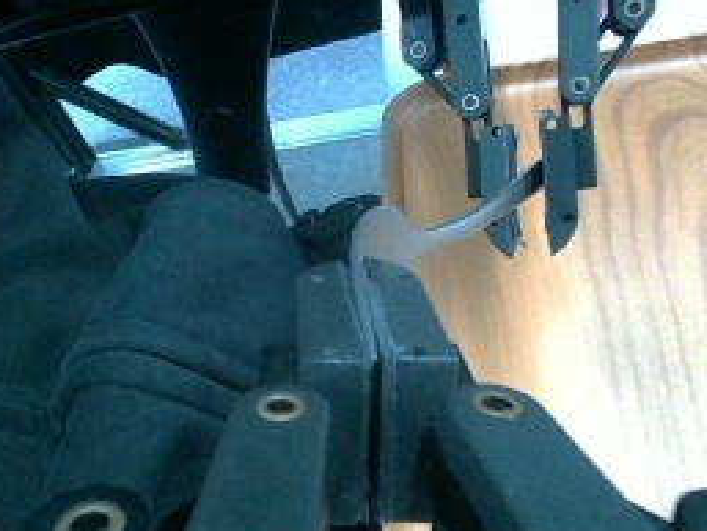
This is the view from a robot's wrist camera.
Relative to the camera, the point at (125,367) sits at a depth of 19.5 centimetres.
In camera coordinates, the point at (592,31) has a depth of 17.0 centimetres.
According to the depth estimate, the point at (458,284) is 25.8 centimetres from the camera.
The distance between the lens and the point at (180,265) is 25.5 centimetres.
